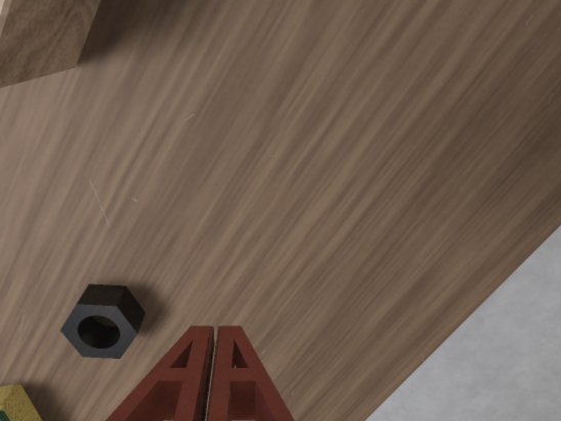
In this image, the depth of the nut at (98,333) is roughly 21.5 centimetres.
distance from the surface at (434,285) to the nut at (98,333) is roughly 17.4 centimetres
Looking through the camera, the surface at (359,331) is about 23.3 centimetres away.
Measured from the camera, the farther of the surface at (459,1) and the surface at (434,285) is the surface at (434,285).
The surface at (38,20) appears at a camera distance of 12.0 centimetres.
In camera coordinates, the surface at (190,206) has a depth of 19.7 centimetres.
Looking through the camera, the surface at (348,84) is about 17.9 centimetres away.
The image puts the surface at (483,111) at a depth of 18.7 centimetres.
